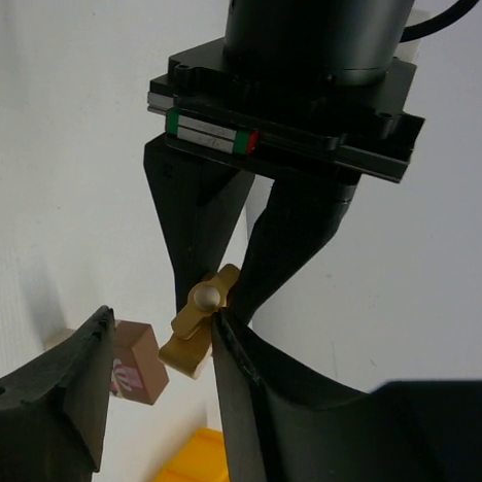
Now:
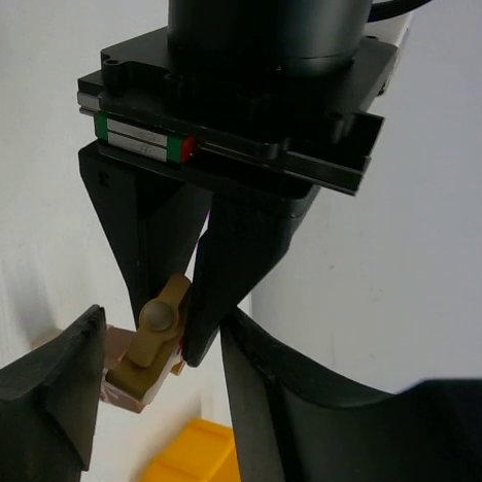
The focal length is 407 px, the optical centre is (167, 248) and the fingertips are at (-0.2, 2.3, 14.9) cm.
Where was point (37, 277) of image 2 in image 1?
[49, 277]
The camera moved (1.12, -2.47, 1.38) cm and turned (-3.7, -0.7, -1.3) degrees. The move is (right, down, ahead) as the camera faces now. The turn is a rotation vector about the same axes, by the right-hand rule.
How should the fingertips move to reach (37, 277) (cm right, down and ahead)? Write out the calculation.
In image 1: (49, 277)
Lens distortion: small
With the camera's turn undone = (49, 277) rotated by (3.7, 0.7, 1.3) degrees = (54, 248)
Parallax in y = 248 - 277 = -29 px
Pixels from centre = 248 - 248 = 0 px
Depth = (focal length × move down - pixels from centre × move ahead) / parallax = (407 × (-2.47) - 0 × 1.38) / (-29) = (-1005.29 - 0) / (-29) = -1005.29 / (-29) = 34.7 cm
Right of the camera = (x - centre x) × depth / focal length = (37 - 167) × 34.7 / 407 = -11.1 cm
Down from the camera = (y - centre y) × depth / focal length = (277 - 248) × 34.7 / 407 = 2.5 cm
From the fingertips = (right, down, depth) - fingertips = (-11.1, 2.5, 34.7) - (-0.2, 2.3, 14.9) = (-10.9, 0.2, 19.8) cm
Between the fingers? no
